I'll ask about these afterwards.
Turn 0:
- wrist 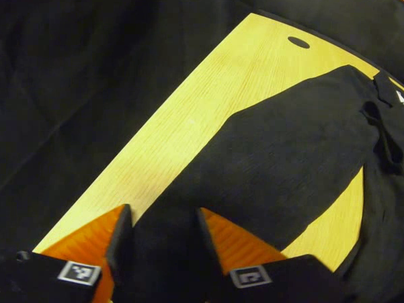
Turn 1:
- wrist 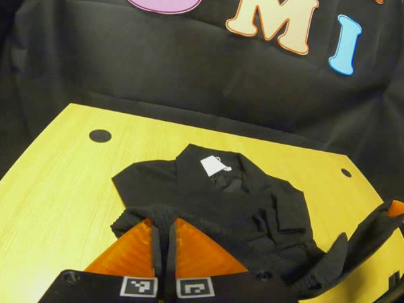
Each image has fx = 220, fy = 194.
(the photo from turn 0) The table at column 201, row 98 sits 20.4cm from the camera.
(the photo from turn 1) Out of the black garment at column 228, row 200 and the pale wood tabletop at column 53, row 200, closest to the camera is the pale wood tabletop.
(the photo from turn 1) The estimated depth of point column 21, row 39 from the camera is 42.7cm.
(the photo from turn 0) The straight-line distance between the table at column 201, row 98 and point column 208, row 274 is 17.3cm.
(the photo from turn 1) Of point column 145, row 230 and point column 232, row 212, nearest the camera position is point column 145, row 230.
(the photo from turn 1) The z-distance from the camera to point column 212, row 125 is 83.7cm.
